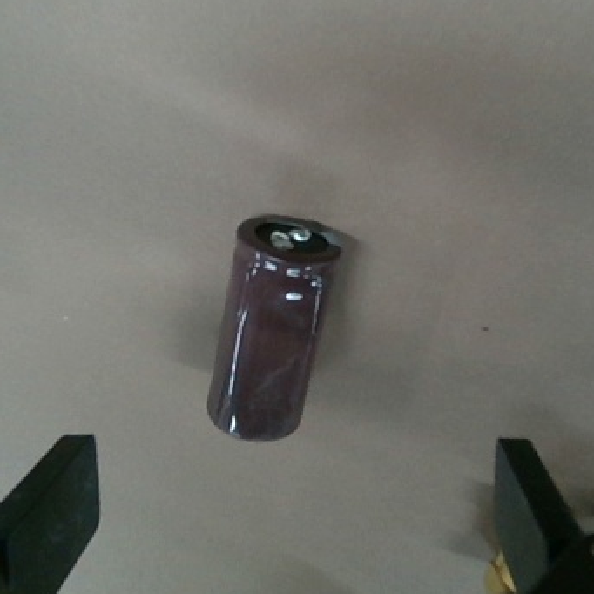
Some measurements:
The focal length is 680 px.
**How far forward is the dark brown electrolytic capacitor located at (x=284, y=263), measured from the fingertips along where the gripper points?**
1.0in

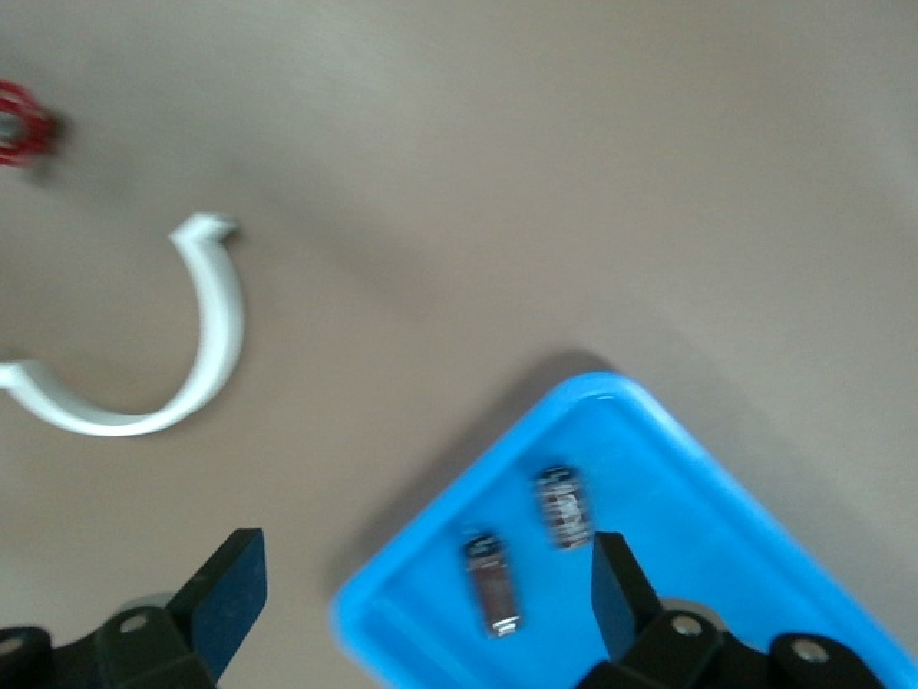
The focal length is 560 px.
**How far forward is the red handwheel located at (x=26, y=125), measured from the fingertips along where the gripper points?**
7.3in

